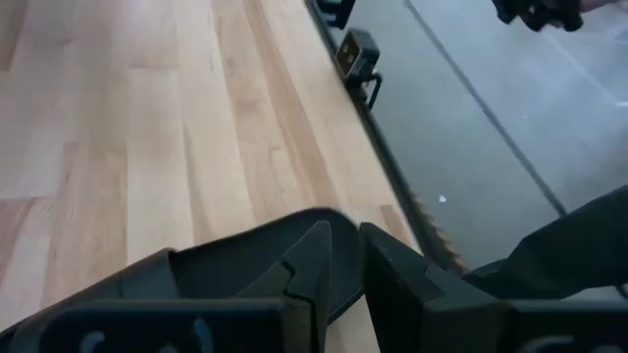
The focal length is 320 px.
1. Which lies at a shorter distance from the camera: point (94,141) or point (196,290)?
Point (196,290)
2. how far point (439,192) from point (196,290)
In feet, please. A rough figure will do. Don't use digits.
Five feet
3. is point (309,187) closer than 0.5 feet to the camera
Nope
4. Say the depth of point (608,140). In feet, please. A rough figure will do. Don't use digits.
Seven feet
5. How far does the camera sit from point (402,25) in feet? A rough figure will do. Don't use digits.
Seven feet
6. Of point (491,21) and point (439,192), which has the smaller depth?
Point (439,192)
